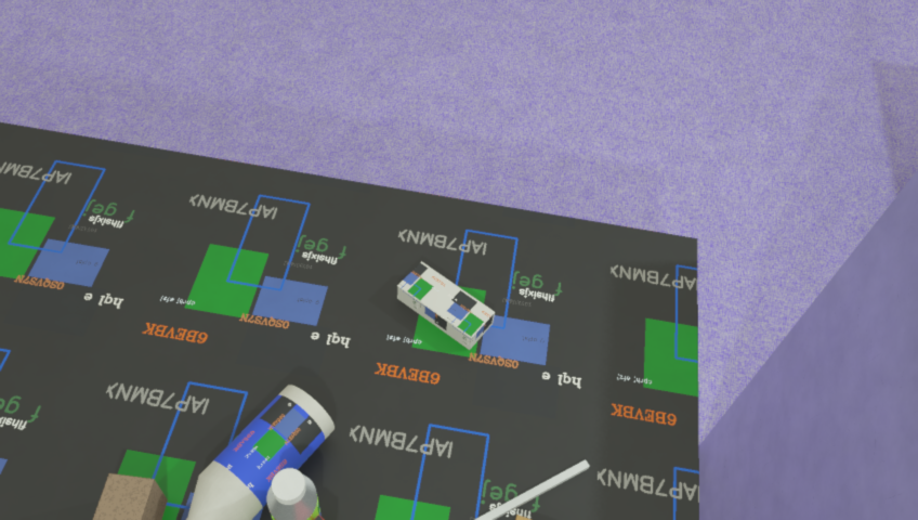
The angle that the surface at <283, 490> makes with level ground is 0°.
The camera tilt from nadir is 35°.
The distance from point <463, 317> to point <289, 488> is 30.1 centimeters.
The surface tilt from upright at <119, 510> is 90°.
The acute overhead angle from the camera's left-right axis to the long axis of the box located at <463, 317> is 38°.
